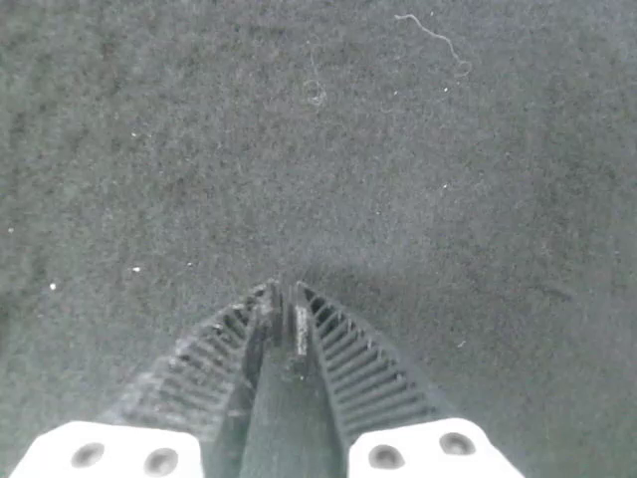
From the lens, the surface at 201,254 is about 15.1 centimeters away.
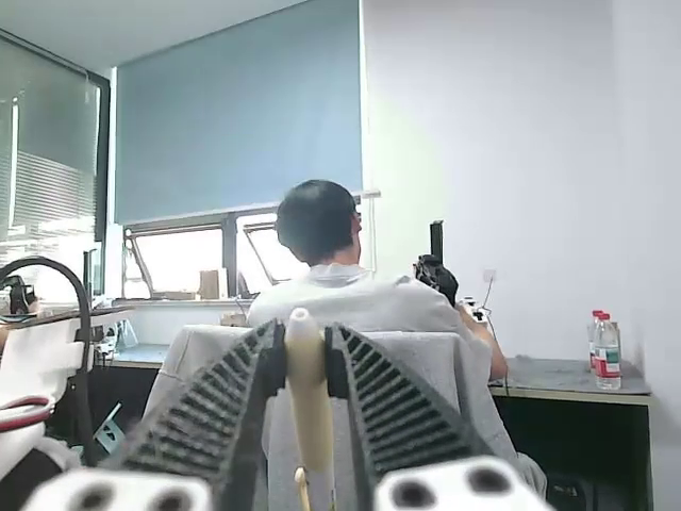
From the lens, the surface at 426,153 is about 194.5 centimeters away.
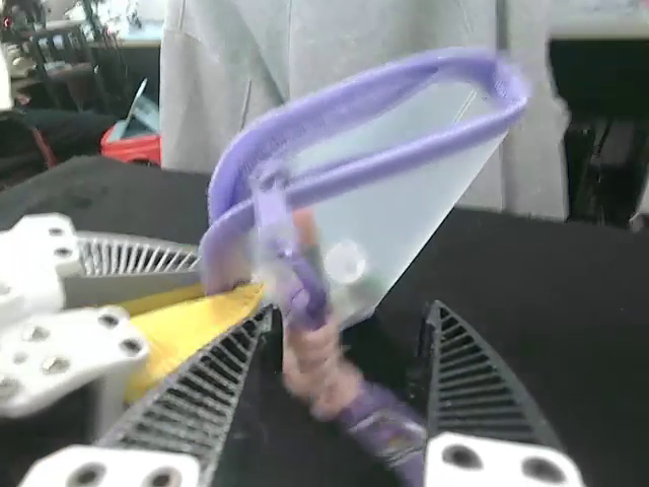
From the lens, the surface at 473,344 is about 10.7 centimeters away.
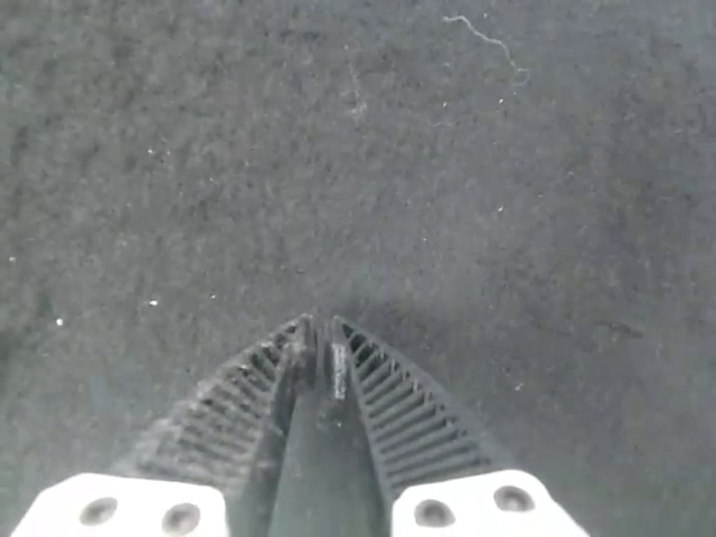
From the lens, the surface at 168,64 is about 15.1 centimeters away.
